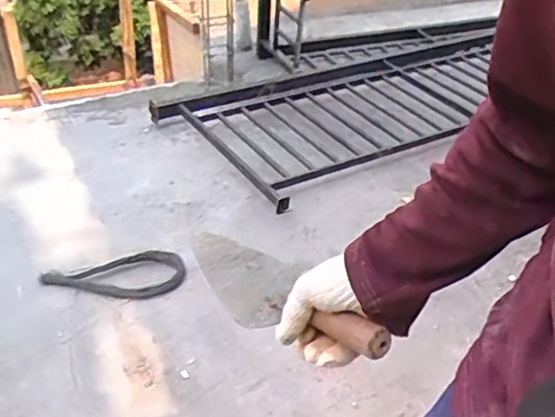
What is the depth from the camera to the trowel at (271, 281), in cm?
65.0
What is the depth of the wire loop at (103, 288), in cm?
169.6
